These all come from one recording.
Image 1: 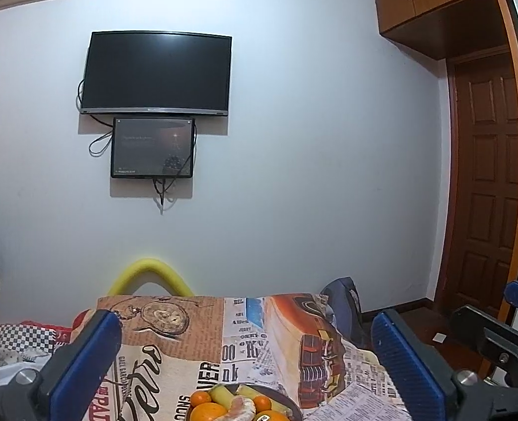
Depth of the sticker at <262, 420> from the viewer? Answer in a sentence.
I'd estimate 37 cm.
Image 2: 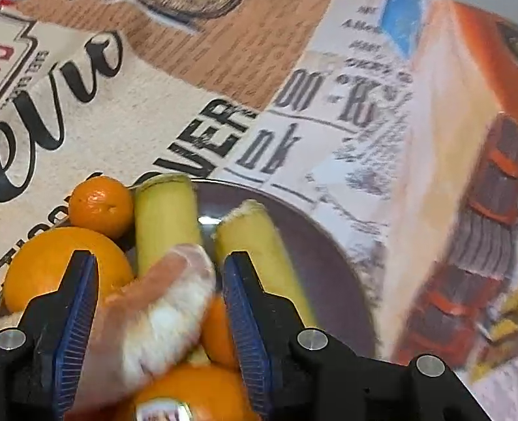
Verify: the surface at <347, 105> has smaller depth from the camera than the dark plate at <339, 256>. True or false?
false
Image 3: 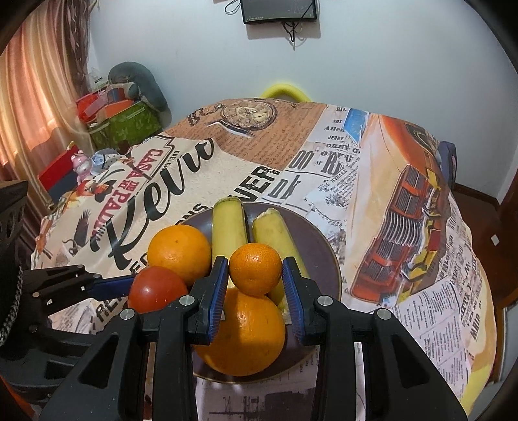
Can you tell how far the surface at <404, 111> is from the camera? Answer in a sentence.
I'd estimate 81 cm.
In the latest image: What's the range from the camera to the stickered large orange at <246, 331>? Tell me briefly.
10 cm from the camera.
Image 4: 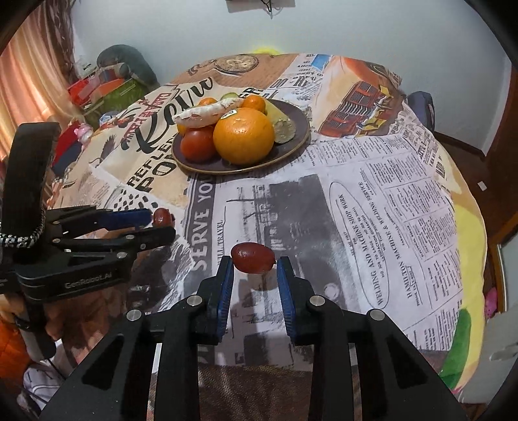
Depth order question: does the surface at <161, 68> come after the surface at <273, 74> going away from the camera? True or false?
true
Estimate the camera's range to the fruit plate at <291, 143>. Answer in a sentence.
That's 22 cm.
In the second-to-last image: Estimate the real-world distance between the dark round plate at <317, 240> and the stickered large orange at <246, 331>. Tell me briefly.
Around 12 cm.
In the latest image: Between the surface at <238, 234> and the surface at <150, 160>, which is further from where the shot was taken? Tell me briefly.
Looks like the surface at <150, 160>.
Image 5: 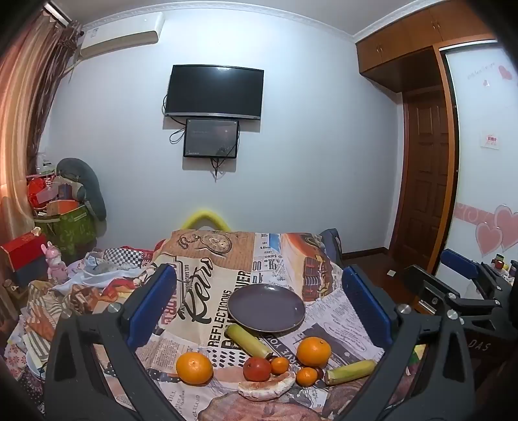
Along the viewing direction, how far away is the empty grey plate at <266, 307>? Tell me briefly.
Around 46 cm.
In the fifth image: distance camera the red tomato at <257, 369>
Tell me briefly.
Around 24 cm.
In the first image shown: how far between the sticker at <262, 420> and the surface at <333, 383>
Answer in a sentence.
My estimate is 23 cm.
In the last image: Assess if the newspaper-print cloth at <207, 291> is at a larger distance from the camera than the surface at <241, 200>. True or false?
false
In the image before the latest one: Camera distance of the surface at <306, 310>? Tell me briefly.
Depth: 7 cm.
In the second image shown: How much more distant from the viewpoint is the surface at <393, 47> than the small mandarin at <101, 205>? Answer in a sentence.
It's 16 cm deeper.
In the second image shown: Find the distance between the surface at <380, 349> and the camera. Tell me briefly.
20 cm.
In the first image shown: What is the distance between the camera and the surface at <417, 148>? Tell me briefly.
Approximately 196 cm.
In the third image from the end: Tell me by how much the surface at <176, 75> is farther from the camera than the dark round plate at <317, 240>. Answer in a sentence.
The surface at <176, 75> sits 88 cm further back.
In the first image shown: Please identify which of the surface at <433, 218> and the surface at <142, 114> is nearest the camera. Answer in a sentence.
It's the surface at <142, 114>.
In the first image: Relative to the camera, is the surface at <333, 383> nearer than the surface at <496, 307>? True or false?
true
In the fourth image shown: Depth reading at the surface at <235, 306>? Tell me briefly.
Around 14 cm.
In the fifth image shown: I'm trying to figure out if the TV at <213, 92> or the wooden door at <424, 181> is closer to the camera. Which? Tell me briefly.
The TV, it seems.
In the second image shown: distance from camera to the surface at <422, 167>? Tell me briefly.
28 cm, roughly.
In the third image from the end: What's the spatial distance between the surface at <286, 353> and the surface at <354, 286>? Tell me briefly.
Roughly 9 cm in a straight line.
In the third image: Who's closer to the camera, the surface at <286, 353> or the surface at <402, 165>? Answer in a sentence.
The surface at <286, 353> is nearer.
